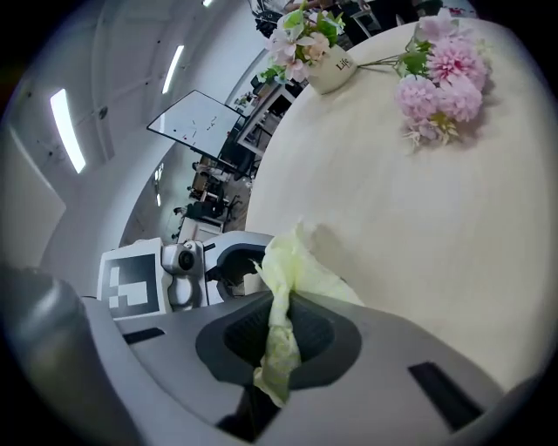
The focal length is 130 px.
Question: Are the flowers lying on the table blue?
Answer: No, they're pink.

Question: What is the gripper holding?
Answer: The gripper is holding a crumpled, pale yellow-green piece of thin material that looks like cloth or tissue.

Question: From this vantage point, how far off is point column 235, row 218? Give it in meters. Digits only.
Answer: 2.98

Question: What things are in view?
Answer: In view are a gripper, a pale yellow-green cloth-like item, a light-coloured table, pink flowers, a vase of flowers, a whiteboard, a black-and-white patterned marker and ceiling lights.

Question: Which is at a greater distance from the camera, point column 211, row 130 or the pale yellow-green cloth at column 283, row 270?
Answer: point column 211, row 130

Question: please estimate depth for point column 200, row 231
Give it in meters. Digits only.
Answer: 2.70

